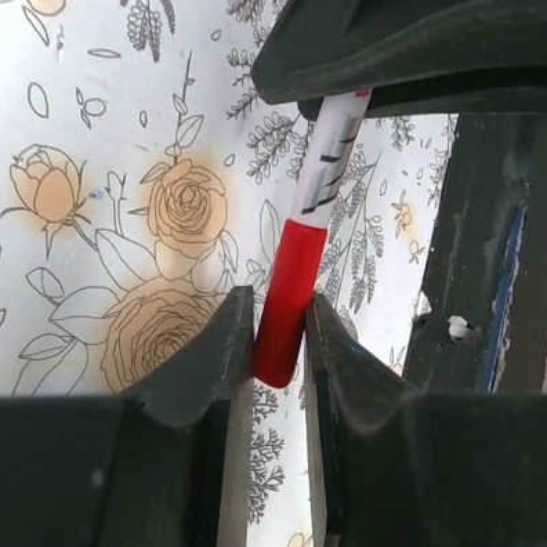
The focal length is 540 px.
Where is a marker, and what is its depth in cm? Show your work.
Location: (304, 234)
Endpoints: (283, 228), (324, 239)
Apparent span = √((324 - 283)² + (239 - 228)²) = 42 px
Physical span ≈ 1.0 cm
Depth = focal length · physical span / apparent span = 540 · 1.0 / 42 = 12.9 cm
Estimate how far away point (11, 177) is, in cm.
12.9
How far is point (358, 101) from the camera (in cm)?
12.3
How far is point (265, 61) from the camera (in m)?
0.136
